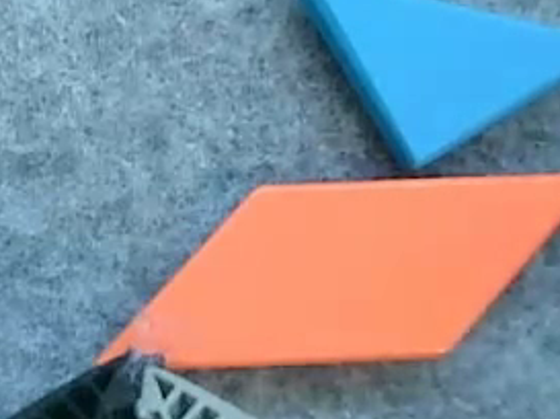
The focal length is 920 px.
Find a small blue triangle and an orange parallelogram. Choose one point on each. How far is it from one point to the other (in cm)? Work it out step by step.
Small blue triangle: at (442, 70), depth ≈ 13.0 cm
Orange parallelogram: at (323, 274), depth ≈ 12.7 cm
Difference across the image ≈ 3.3 cm
Depth difference = 13.0 − 12.7 = 0.3 cm
Distance = √(difference across the image² + depth difference²) = √(3.3² + 0.3²) = 3.3 cm
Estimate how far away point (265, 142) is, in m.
0.139
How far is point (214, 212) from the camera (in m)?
0.137
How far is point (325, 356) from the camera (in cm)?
12.6
